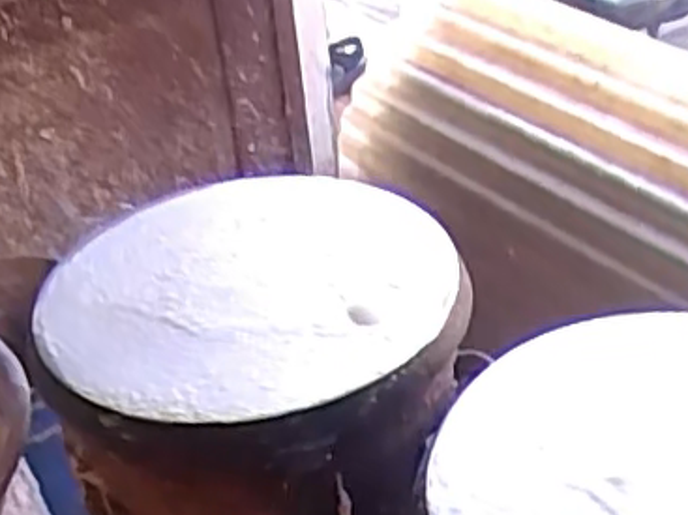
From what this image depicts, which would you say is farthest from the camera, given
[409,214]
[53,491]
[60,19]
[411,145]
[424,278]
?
[411,145]

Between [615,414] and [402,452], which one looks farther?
[402,452]

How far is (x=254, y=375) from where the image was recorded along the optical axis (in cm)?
84.4

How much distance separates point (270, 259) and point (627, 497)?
0.417 metres

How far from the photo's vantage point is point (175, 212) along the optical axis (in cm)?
112.1

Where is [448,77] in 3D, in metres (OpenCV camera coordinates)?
(0.228, -0.391, 2.268)

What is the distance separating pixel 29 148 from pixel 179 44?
1.059 ft

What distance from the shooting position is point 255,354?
0.866 metres

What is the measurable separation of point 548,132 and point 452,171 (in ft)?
0.694

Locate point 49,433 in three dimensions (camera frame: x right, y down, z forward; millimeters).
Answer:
(-405, 242, 1451)

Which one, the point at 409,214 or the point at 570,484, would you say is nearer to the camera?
the point at 570,484

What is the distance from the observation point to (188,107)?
1.966 meters

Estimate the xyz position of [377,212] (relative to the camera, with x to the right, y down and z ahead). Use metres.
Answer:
(0.033, -0.045, 1.037)

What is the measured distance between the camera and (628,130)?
73.26 inches

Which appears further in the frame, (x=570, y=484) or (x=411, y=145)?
(x=411, y=145)

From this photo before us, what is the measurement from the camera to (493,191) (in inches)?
77.93

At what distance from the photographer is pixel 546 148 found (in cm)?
197.2

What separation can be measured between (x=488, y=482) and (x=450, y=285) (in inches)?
8.10

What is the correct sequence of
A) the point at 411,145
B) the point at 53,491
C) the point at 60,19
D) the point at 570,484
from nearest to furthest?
the point at 570,484
the point at 53,491
the point at 60,19
the point at 411,145

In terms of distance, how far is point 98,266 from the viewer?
3.375 feet

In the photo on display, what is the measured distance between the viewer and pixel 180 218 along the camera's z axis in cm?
110.8

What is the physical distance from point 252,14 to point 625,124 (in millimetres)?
722

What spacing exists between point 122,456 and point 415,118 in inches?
60.35
